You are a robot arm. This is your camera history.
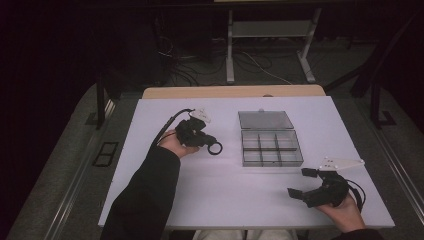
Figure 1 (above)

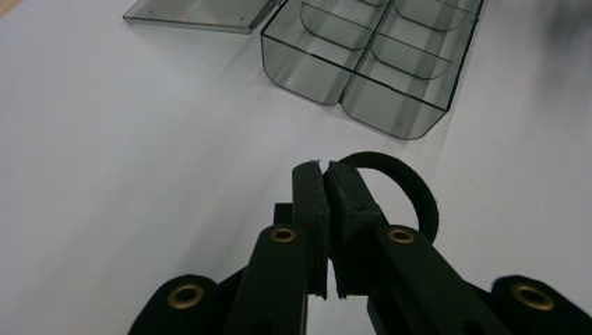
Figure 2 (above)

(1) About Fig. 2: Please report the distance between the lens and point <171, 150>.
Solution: Approx. 20.3 centimetres
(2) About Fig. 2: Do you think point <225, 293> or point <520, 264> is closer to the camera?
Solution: Point <225, 293>
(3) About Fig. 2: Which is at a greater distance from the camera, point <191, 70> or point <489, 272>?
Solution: Point <191, 70>
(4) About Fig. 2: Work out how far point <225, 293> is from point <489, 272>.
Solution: Approx. 18.9 centimetres
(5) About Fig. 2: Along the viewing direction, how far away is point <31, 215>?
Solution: Approx. 18.1 centimetres
